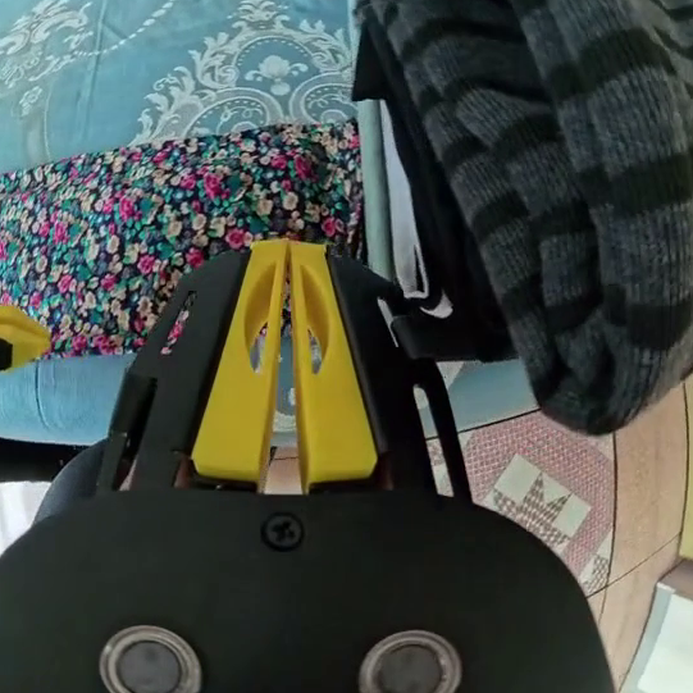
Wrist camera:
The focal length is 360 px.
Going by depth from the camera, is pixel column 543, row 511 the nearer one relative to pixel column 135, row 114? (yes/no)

No

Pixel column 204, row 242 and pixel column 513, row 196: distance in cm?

It's about 28.7 cm.

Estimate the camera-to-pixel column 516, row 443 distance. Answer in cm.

115.9 cm from the camera.

